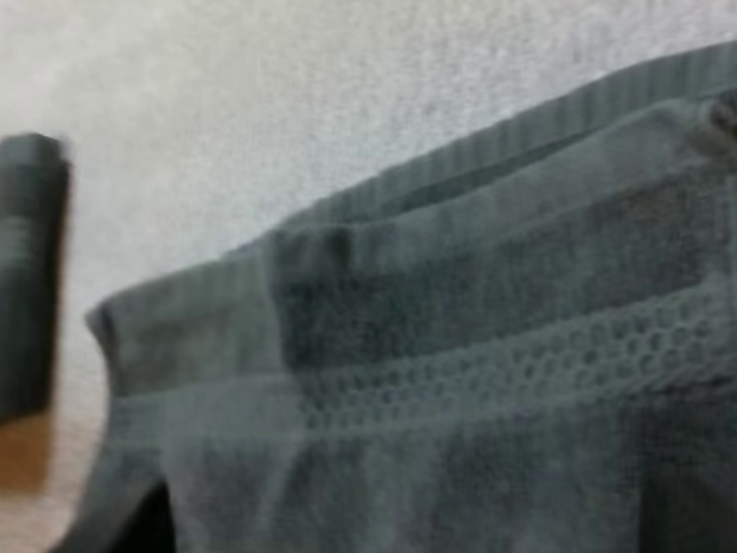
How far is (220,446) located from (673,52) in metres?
0.207

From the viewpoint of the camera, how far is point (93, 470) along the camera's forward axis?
40.0 cm

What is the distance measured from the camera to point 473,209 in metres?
0.261

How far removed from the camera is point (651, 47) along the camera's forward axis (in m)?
0.231

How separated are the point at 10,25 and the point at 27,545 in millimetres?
349

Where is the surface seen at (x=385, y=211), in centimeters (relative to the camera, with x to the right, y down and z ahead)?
(0.6, -2.2, 29.1)

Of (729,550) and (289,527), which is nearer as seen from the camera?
(729,550)

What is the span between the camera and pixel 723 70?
0.706 ft

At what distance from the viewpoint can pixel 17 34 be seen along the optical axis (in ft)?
1.883

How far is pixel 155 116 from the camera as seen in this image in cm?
42.3

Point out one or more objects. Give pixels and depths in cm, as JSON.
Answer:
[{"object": "towel", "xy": [490, 375], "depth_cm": 24.6}]

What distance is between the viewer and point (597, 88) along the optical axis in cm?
24.1

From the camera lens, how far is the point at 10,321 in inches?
16.99

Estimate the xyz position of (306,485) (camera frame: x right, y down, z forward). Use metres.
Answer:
(-0.021, 0.071, 0.284)

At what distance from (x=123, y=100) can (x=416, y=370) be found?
26.3 centimetres

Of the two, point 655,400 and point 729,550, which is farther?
point 655,400

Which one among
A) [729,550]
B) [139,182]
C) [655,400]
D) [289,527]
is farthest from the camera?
[139,182]

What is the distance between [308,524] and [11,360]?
217 millimetres
